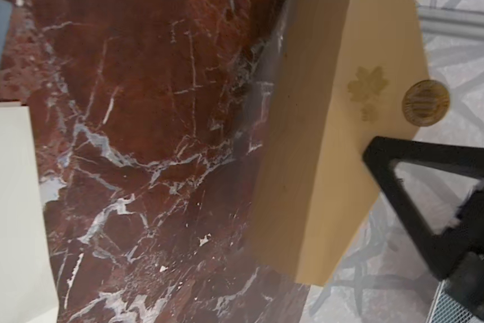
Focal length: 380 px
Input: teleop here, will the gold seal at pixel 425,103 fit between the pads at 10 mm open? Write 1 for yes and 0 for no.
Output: 0
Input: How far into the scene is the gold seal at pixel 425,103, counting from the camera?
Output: 21.2 cm
